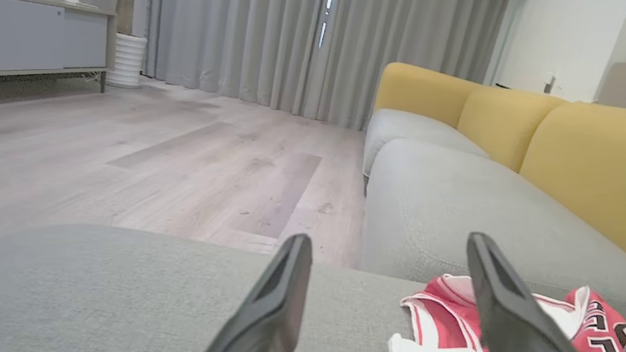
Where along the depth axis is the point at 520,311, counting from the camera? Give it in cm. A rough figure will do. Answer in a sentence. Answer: In this image, the depth of the point at 520,311 is roughly 7 cm.
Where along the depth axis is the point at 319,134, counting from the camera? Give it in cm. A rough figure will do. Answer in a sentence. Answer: In this image, the depth of the point at 319,134 is roughly 308 cm.
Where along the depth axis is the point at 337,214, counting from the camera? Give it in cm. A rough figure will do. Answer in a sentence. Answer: In this image, the depth of the point at 337,214 is roughly 158 cm.
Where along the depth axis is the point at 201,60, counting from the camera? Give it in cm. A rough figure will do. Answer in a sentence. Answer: In this image, the depth of the point at 201,60 is roughly 376 cm.
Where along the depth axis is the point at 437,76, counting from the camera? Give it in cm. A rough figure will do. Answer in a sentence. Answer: In this image, the depth of the point at 437,76 is roughly 273 cm.
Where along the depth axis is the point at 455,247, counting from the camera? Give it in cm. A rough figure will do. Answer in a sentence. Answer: In this image, the depth of the point at 455,247 is roughly 61 cm.
